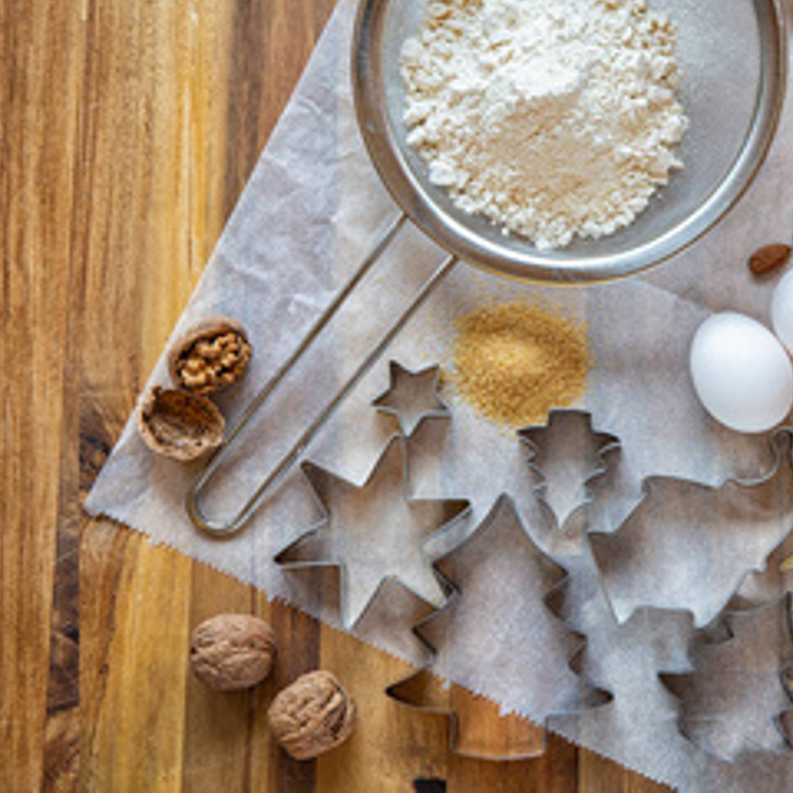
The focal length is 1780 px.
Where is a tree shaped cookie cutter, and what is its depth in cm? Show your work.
Location: (447, 626)
Edge pixels: (480, 758), (507, 497)
Apparent size = sqrt((507 - 480)**2 + (758 - 497)**2) = 262 px
Physical size ~ 12.6 cm
Depth = focal length * physical size / apparent size = 1780 * 12.6 / 262 = 85.6 cm
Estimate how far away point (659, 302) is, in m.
0.866
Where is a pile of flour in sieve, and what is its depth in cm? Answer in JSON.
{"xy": [543, 90], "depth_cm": 80.0}
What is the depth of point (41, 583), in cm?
85.8
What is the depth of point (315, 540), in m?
0.857
